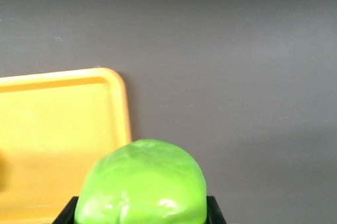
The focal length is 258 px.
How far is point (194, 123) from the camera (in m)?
0.45
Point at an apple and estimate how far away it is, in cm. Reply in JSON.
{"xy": [139, 211], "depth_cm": 12.2}
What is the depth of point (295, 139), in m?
0.45
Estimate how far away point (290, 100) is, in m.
0.44
